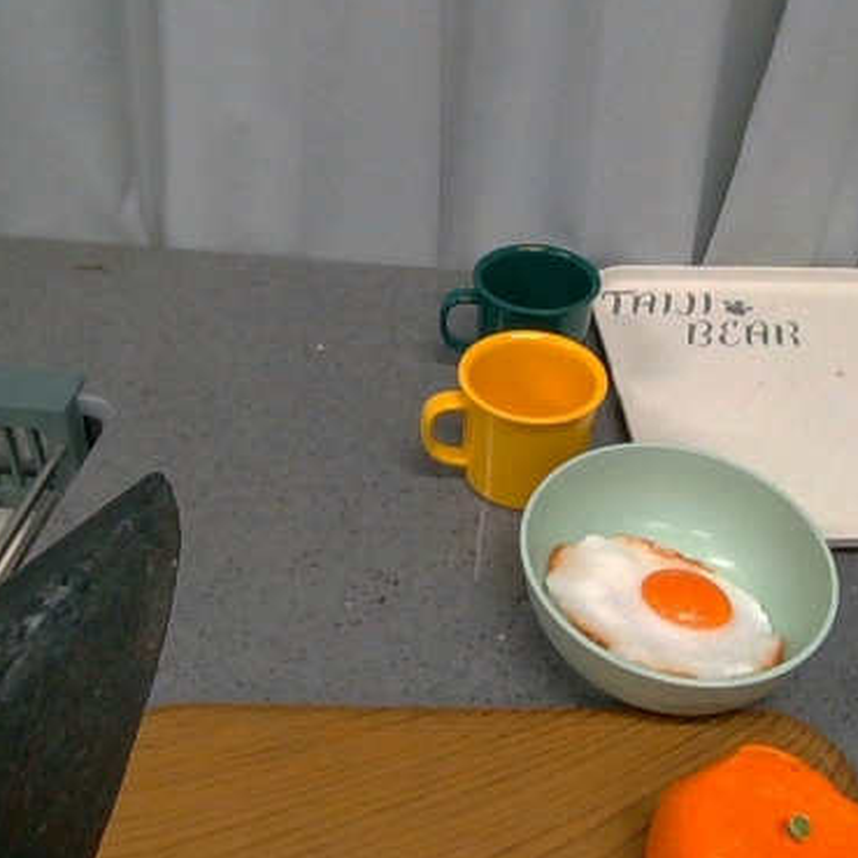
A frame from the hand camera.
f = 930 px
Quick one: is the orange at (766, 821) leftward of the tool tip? nope
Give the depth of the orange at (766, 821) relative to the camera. approximately 285mm
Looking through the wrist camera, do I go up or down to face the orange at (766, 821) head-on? down
